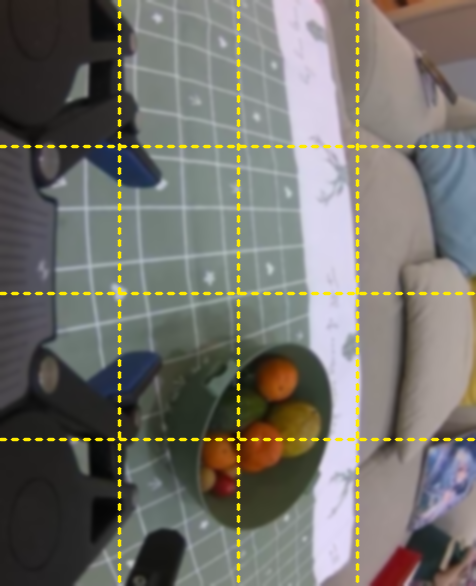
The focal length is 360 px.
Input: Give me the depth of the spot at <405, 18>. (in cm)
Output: 195.9 cm
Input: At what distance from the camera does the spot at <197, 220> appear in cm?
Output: 35.5 cm
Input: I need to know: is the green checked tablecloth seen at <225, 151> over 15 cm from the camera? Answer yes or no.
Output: Yes
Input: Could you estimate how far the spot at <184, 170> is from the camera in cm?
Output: 34.2 cm
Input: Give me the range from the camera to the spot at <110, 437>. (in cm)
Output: 8.5 cm
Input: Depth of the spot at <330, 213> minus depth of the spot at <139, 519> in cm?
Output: 23.4 cm
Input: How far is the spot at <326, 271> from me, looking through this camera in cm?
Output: 53.1 cm
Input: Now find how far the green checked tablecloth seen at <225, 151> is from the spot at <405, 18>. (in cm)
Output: 279.6 cm
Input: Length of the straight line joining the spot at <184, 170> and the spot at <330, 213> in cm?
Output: 27.8 cm
